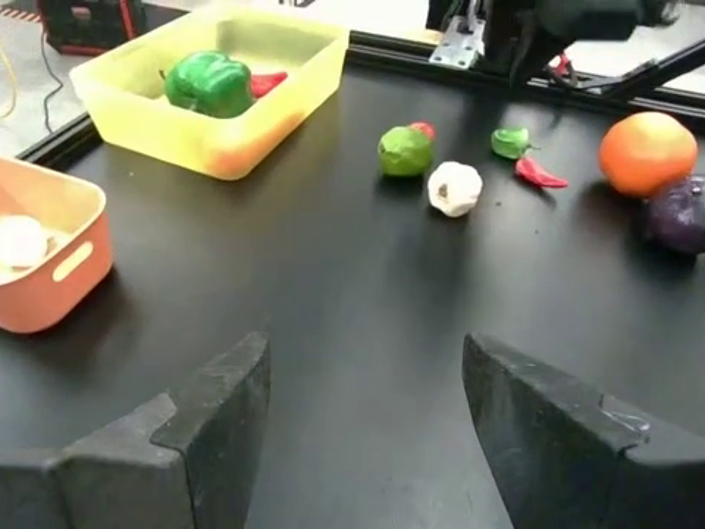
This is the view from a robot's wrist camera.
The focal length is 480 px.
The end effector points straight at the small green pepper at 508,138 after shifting 169 mm to the right and 17 mm up.
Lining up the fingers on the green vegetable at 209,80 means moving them 119 mm to the left and 70 mm up.
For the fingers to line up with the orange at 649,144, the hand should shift 264 mm to the right.
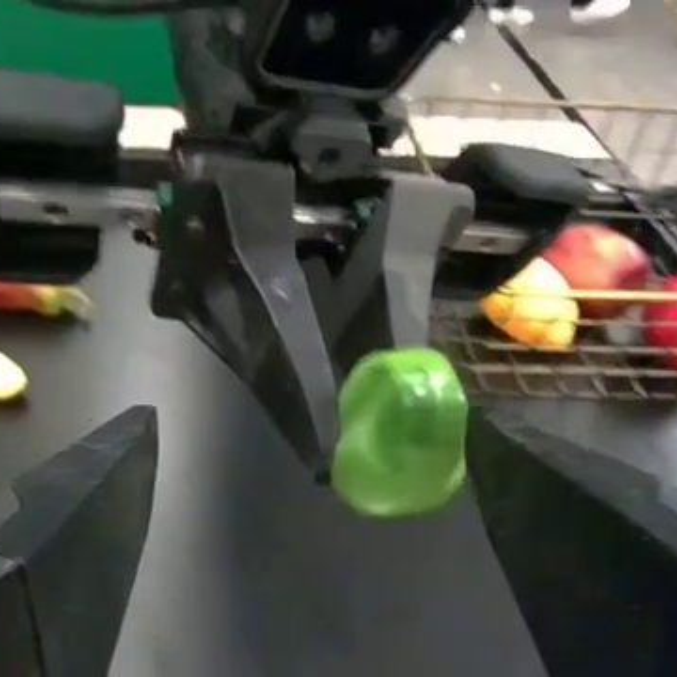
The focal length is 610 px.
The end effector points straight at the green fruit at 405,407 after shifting 15 mm to the right and 1 mm up.
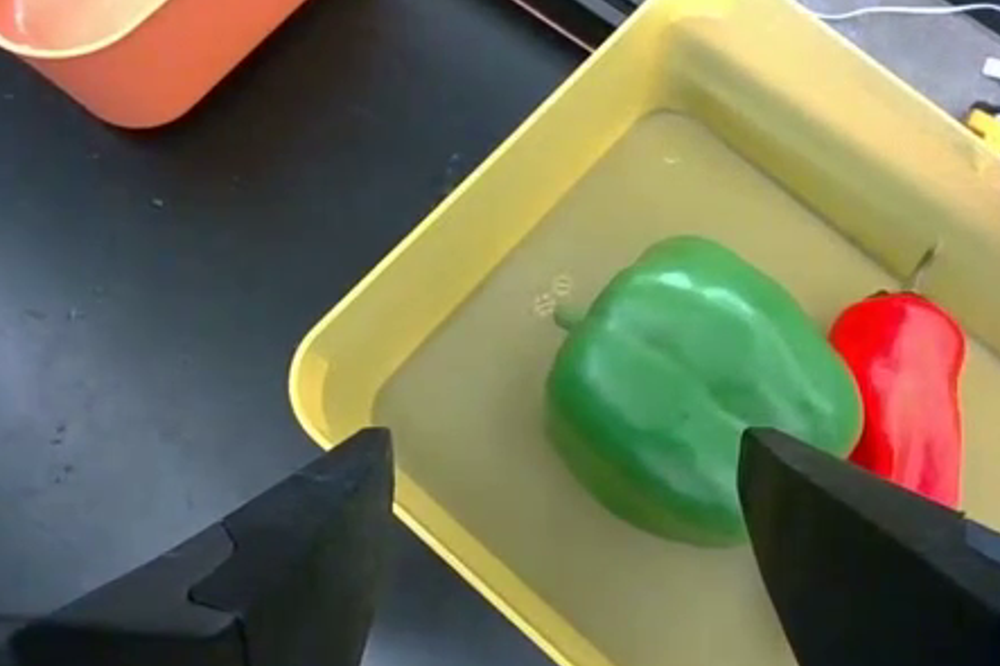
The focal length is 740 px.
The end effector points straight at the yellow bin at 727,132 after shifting 67 mm to the right and 33 mm up.
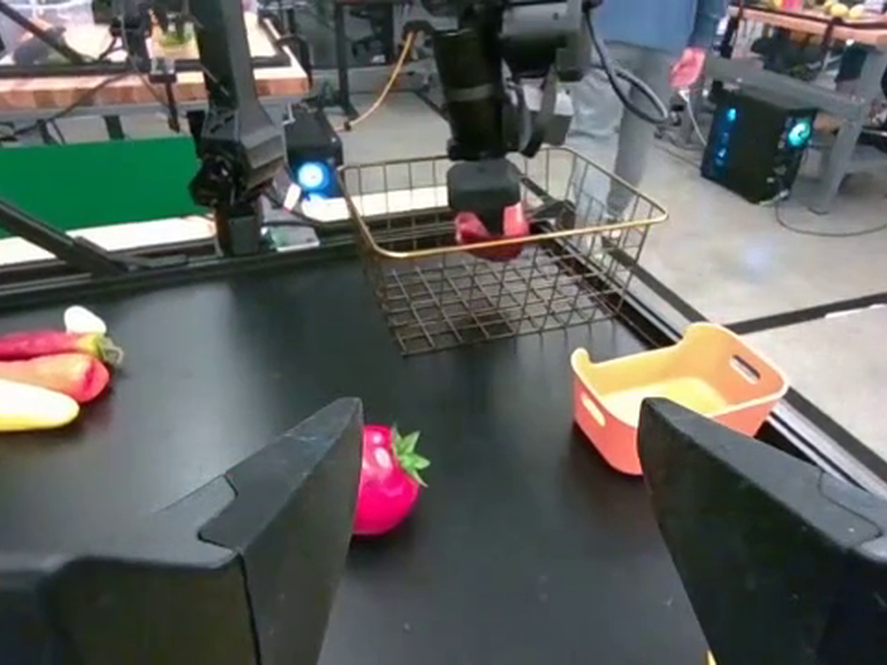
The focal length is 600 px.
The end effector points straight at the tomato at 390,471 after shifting 53 mm to the left and 158 mm down.
